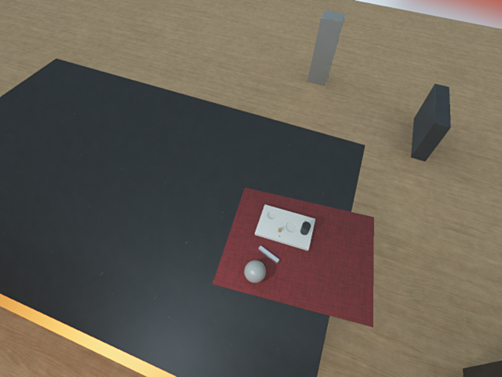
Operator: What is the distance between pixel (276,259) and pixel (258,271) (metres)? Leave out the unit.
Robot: 0.103
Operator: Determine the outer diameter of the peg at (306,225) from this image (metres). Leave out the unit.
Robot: 0.030
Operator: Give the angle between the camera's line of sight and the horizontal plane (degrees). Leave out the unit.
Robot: 53
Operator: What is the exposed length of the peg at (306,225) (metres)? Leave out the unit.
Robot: 0.043
